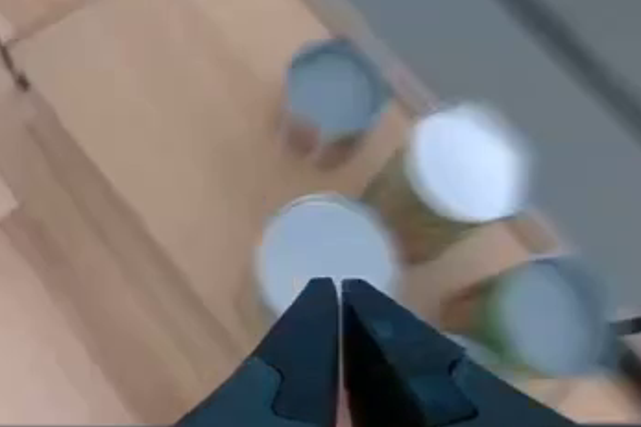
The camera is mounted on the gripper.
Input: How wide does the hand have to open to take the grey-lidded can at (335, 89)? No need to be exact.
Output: The grey-lidded can at (335, 89): about 7cm.
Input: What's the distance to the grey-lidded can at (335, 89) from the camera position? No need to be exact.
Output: Around 36cm.
